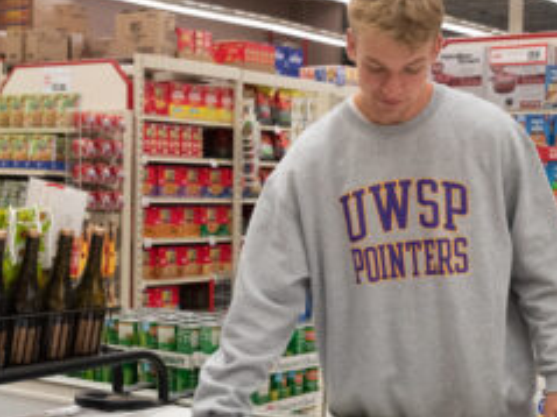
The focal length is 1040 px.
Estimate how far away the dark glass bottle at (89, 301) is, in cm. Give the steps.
Edge pixels: (93, 230), (89, 355)
Real span ≈ 27.5 cm
Apparent span = √((93 − 89)² + (355 − 230)²) = 125 px
Depth = focal length × real span / apparent span = 1040 × 27.5 / 125 = 228.8 cm
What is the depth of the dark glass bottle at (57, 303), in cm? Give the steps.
Edge pixels: (60, 231), (55, 361)
Real span ≈ 26.9 cm
Apparent span = √((60 − 55)² + (361 − 231)²) = 130 px
Depth = focal length × real span / apparent span = 1040 × 26.9 / 130 = 215.2 cm
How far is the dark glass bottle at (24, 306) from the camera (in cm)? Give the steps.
Edge pixels: (27, 232), (23, 364)
Real span ≈ 27.1 cm
Apparent span = √((27 − 23)² + (364 − 232)²) = 132 px
Depth = focal length × real span / apparent span = 1040 × 27.1 / 132 = 213.5 cm
